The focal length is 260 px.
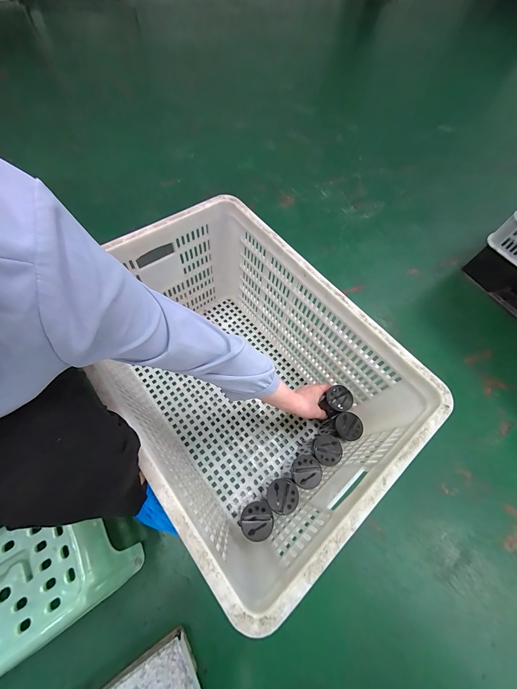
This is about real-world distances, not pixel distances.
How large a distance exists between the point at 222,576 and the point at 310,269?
0.481 meters

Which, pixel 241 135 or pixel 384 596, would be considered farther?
pixel 241 135

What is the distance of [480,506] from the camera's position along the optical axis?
62.6cm

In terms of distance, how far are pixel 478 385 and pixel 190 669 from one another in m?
0.966

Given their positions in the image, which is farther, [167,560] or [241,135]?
[241,135]

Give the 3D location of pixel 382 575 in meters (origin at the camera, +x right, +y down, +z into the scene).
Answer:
(0.274, 0.511, 0.569)

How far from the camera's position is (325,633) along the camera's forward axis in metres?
0.517

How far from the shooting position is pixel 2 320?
17.3cm

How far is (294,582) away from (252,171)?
1.505m

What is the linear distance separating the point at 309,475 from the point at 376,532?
0.867 ft

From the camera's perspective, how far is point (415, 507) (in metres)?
0.628

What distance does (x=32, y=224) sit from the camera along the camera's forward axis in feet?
0.571

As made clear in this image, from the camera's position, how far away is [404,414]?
49.4 cm

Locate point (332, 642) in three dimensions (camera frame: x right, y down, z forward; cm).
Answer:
(14.6, 58.8, 50.7)

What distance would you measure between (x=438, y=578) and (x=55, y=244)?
887mm

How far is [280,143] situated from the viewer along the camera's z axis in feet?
4.128

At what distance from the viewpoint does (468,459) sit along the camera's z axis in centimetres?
67.9

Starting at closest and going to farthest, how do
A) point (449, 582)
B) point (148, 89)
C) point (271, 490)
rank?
point (271, 490) → point (449, 582) → point (148, 89)

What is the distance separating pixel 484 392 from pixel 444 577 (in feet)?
1.633

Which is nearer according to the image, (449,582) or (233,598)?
(233,598)

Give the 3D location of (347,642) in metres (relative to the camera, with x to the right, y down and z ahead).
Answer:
(0.176, 0.586, 0.506)

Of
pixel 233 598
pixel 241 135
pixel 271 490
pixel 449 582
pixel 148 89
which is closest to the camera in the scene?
pixel 233 598

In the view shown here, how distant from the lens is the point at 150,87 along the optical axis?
1.519 m
